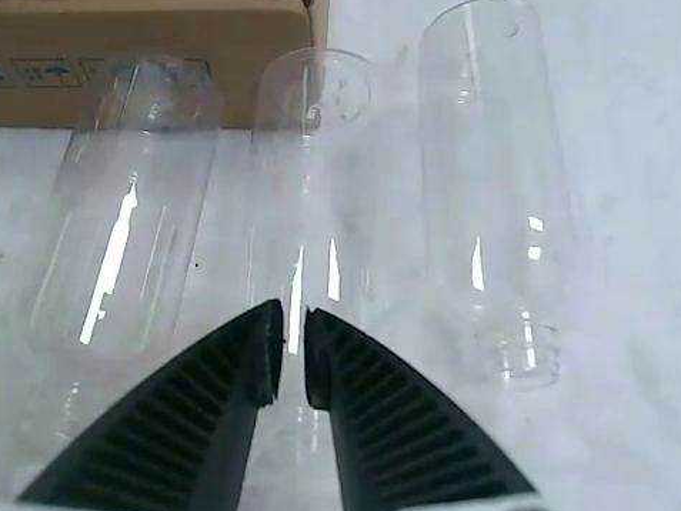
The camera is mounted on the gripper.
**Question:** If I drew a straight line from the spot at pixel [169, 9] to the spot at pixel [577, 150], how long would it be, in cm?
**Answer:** 14.4 centimetres

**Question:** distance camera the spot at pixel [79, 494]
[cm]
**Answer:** 8.3 centimetres

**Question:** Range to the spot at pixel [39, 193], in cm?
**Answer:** 22.3 centimetres

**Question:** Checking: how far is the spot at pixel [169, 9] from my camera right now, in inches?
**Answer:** 7.3 inches

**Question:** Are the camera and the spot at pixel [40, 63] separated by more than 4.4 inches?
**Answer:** yes

